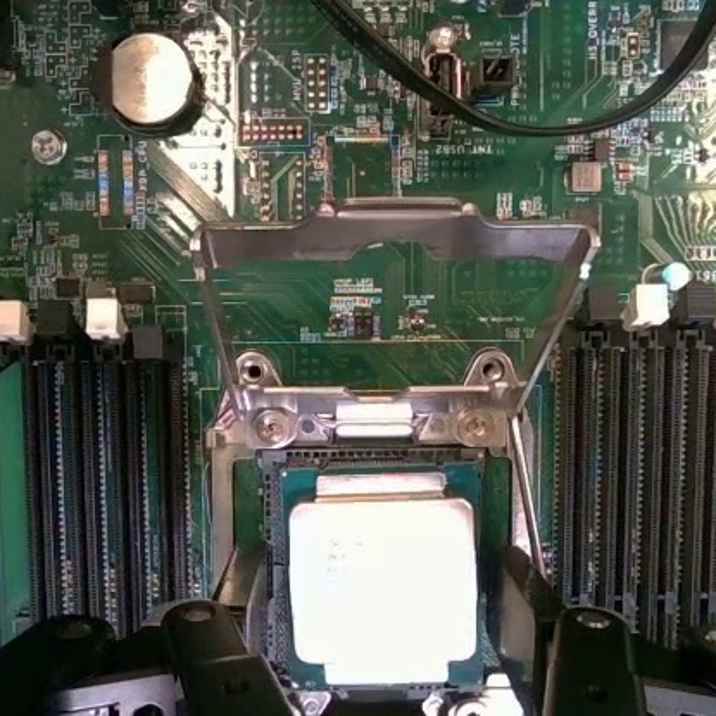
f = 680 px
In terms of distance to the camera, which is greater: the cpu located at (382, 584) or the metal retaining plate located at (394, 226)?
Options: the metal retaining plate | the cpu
the cpu
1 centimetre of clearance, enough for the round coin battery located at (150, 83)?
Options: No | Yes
No
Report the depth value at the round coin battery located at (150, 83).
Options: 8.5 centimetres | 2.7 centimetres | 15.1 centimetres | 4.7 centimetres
15.1 centimetres
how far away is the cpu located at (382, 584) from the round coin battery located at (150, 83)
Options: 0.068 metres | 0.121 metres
0.121 metres
